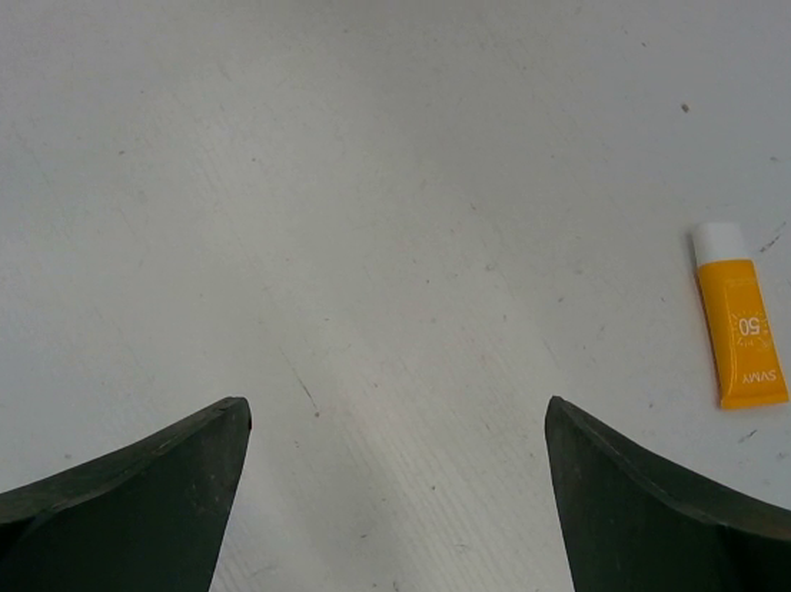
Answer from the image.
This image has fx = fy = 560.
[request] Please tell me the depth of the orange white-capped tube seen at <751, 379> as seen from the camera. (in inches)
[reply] I'd estimate 13.0 inches.
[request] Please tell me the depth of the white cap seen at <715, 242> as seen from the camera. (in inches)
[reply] I'd estimate 13.6 inches.
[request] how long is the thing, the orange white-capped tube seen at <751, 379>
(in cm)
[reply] Somewhere around 11.4 centimetres.
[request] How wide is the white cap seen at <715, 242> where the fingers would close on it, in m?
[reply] Around 0.030 metres across.
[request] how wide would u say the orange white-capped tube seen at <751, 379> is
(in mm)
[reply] Best guess: 34 millimetres.
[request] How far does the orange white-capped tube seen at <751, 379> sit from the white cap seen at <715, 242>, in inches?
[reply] Looks like 3.4 inches.
